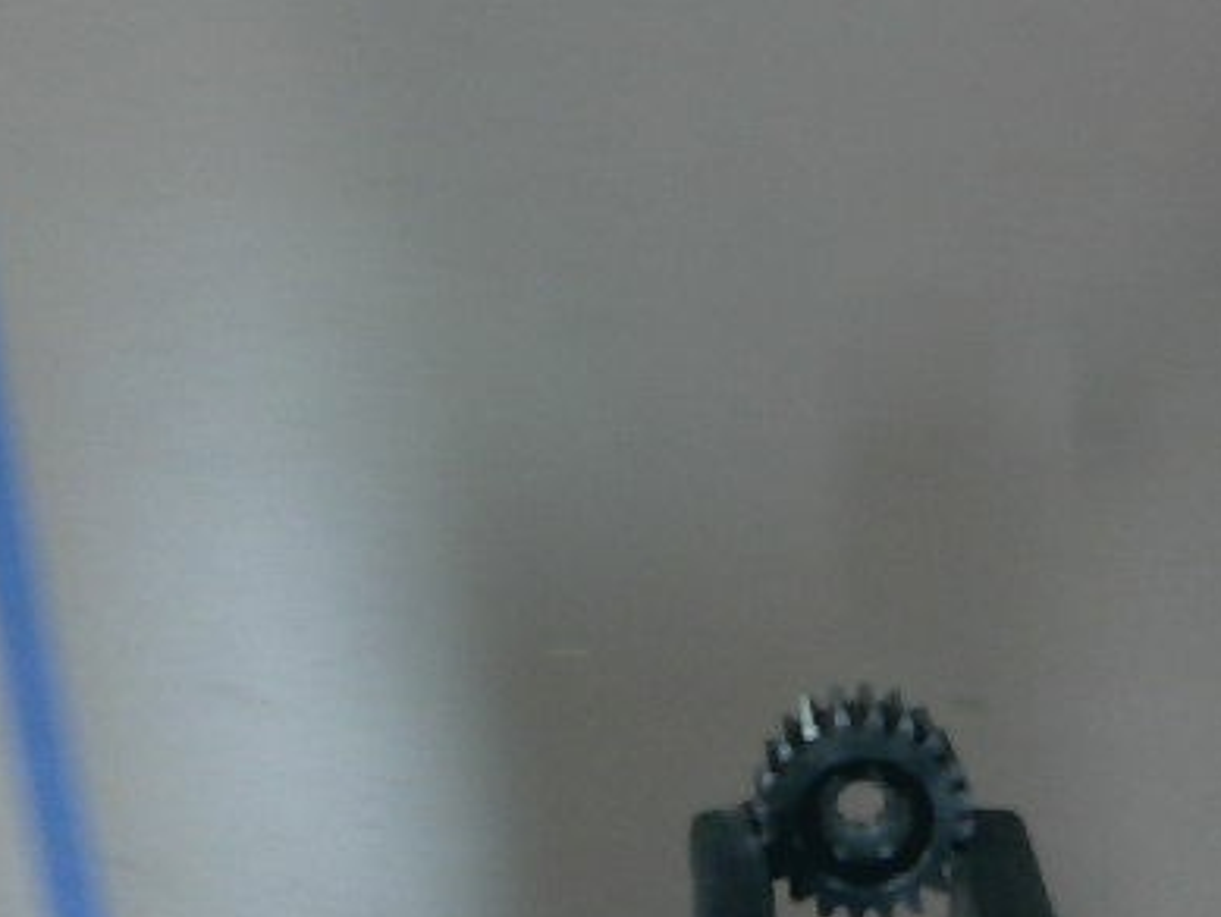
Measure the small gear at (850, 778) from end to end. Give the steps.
Physical size ≈ 2.2 cm
Edges: (821, 702), (898, 901)
Size in the image = √((898 − 821)² + (901 − 702)²) = 213 px
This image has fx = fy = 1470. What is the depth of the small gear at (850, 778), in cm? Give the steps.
Depth = focal length × physical size / size in the image = 1470 × 2.2 / 213 = 15.2 cm
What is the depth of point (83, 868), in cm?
26.3
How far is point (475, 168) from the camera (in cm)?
24.2
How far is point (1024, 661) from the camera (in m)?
0.239
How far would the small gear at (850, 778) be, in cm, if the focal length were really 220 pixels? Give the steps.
Depth = focal length × physical size / size in the image = 220 × 2.2 / 213 = 2.3 cm
